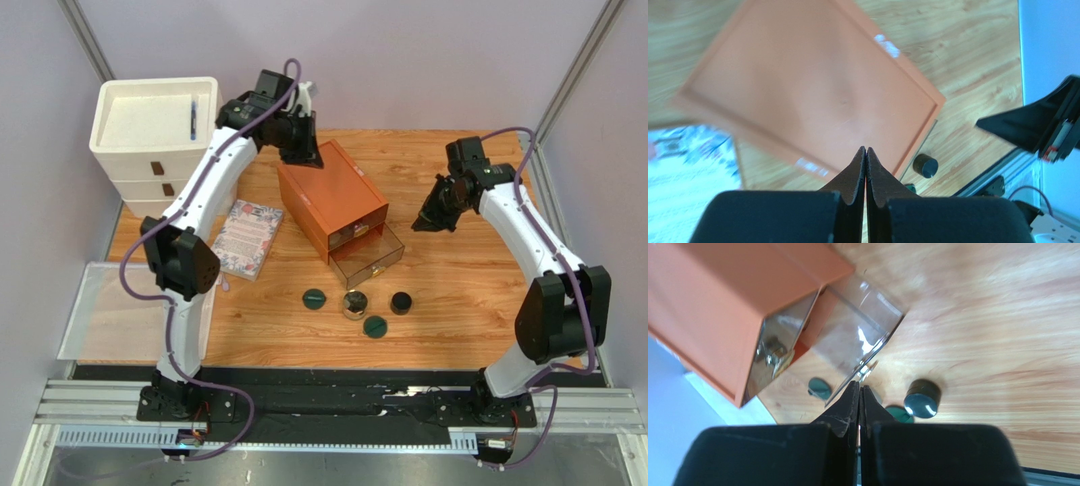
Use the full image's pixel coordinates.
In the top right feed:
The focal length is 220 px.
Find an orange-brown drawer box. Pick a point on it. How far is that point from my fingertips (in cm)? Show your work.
Where the fingertips would meet: pixel (866, 152), depth ≈ 14.9 cm
Orange-brown drawer box: pixel (815, 86), depth ≈ 33.1 cm
Ahead = object depth - fingertip depth = 33.1 - 14.9 = 18.2 cm
Right of the fingertips ≈ -7.7 cm
Down from the fingertips ≈ -7.6 cm
Total distance = √(ahead² + right² + down²) = √(18.2² + (-7.7)² + (-7.6)²) = 21.2 cm
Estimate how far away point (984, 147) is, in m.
0.58
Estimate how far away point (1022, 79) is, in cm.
61.0
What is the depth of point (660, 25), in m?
0.25
